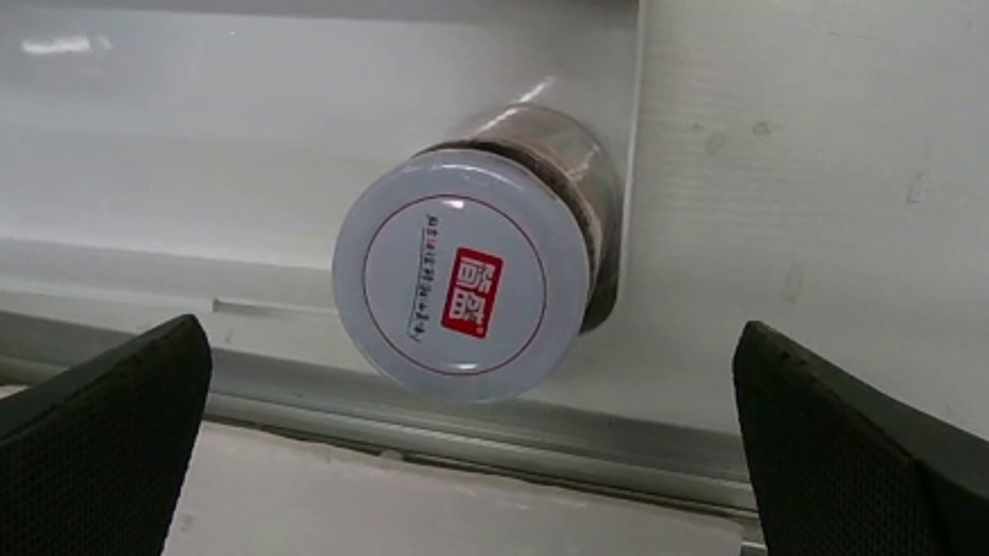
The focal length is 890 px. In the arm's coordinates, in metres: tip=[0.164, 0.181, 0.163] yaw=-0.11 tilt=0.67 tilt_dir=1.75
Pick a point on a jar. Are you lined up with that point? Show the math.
Jar: pixel (473, 265)
Where the gripper would land, going straight down: (532, 260)
Error right in the image ~ -0.014 m
Error up in the image ~ -0.003 m
Image right, in the arm's axes = (cos(yaw), sin(yaw)) = (cos(-0.11), sin(-0.11)) = (0.994, -0.110)
Image up, in the arm's axes = (-sin(yaw), cos(yaw)) = (0.110, 0.994)
Move = error right * image right + error up * image up = -0.014 * (0.994, -0.110) + (-0.003) * (0.110, 0.994) = (-0.014, -0.001) m
New position = tip + move = (0.164, 0.181) + (-0.014, -0.001) = (0.150, 0.180) m
Distance to move = sqrt((-0.014)**2 + (-0.001)**2) = 0.014 m
Lined up (within 0.02 m)? 0.014 < 0.02, so yes
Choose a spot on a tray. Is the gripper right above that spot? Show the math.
Tray: pixel (141, 100)
Where the gripper would land, going straight down: (532, 260)
Error right in the image ~ -0.162 m
Error up in the image ~ 0.024 m
Image right, in the arm's axes = (cos(yaw), sin(yaw)) = (cos(-0.11), sin(-0.11)) = (0.994, -0.110)
Image up, in the arm's axes = (-sin(yaw), cos(yaw)) = (0.110, 0.994)
Move = error right * image right + error up * image up = -0.162 * (0.994, -0.110) + 0.024 * (0.110, 0.994) = (-0.158, 0.042) m
New position = tip + move = (0.164, 0.181) + (-0.158, 0.042) = (0.006, 0.223) m
Distance to move = sqrt((-0.158)**2 + 0.042**2) = 0.163 m
Lined up (within 0.02 m)? 0.163 >= 0.02, so no
